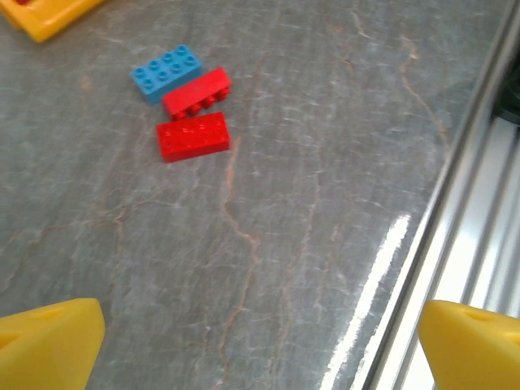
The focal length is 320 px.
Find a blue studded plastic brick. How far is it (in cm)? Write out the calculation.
Position in the image: (171, 71)
Opposite edges: (140, 89), (194, 55)
Apparent span = sqrt((194 - 140)**2 + (89 - 55)**2) = 64 px
Actual span ~ 6.3 cm
Distance from the camera = focal length * actual span / apparent span = 320 * 6.3 / 64 = 31.5 cm
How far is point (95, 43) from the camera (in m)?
0.343
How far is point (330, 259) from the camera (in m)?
0.282
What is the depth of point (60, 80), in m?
0.326
